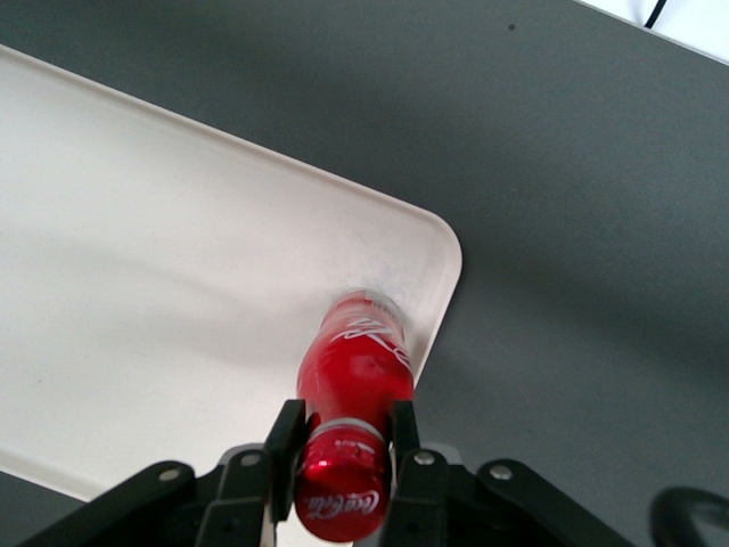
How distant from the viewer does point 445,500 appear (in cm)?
9.2

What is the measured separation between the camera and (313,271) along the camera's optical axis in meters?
0.303

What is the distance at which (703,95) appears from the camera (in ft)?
0.993

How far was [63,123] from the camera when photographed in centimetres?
29.7

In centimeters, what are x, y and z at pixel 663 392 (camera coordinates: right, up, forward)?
(20.9, -8.4, 30.9)

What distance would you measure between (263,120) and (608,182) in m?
0.243

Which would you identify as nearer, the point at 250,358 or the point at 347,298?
the point at 347,298

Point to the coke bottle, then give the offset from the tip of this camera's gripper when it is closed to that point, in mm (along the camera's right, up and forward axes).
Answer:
(355, 365), offset (5, 19, 10)

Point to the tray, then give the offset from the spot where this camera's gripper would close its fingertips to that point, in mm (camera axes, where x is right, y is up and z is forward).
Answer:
[149,286], offset (-142, 45, 146)

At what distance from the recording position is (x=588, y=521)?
0.277 ft

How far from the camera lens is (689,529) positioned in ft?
1.023

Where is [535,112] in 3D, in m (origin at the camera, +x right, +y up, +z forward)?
(0.115, 0.112, 0.302)

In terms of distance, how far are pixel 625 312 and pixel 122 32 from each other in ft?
1.307

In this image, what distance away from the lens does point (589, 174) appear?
30.3 centimetres

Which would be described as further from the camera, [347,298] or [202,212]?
[202,212]

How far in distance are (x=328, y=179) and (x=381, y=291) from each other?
8.4 cm

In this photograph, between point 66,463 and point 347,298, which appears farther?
point 66,463

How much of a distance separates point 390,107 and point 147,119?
0.166m

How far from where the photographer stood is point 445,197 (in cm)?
30.3
